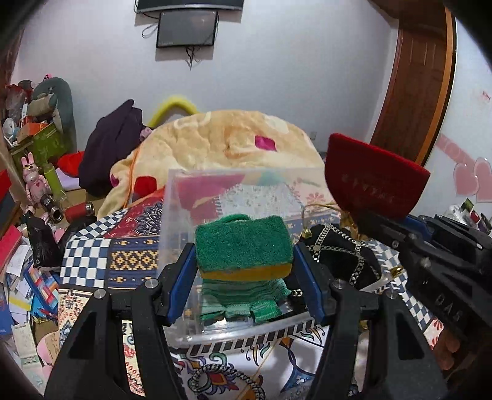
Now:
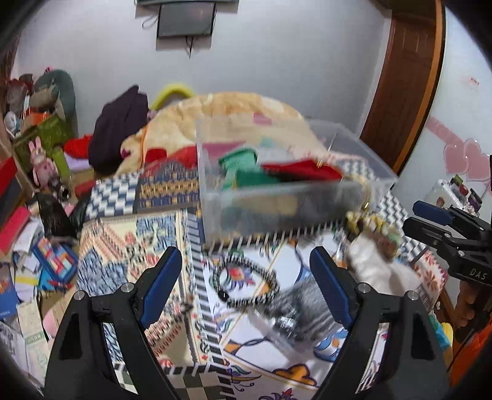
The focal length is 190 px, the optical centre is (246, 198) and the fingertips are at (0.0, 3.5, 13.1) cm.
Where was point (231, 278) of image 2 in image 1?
[211, 383]
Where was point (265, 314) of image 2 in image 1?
out of view
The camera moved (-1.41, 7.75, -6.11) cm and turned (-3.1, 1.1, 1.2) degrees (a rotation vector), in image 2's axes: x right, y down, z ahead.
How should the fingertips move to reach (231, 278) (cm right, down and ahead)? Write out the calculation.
Same point in image 1: (211, 383)
Lens distortion: too large to triangulate
Depth by eye ≈ 17.0 cm
Right of the camera ≈ -1.4 cm
Down from the camera ≈ 7.7 cm
Offset = (right, down, depth) - fingertips = (-1.4, 7.7, 17.0) - (0.0, 3.5, 13.1) = (-1.4, 4.2, 3.9) cm
If I closed now, would that point be between the fingertips? no
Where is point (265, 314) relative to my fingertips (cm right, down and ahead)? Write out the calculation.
Same point in image 1: out of view, so can't triangulate
Depth by eye ≈ 13.5 cm
Right of the camera ≈ 1.6 cm
Down from the camera ≈ 9.6 cm
Offset = (right, down, depth) - fingertips = (1.6, 9.6, 13.5) - (0.0, 3.5, 13.1) = (1.6, 6.1, 0.4) cm
If I closed now, would that point be between the fingertips? no
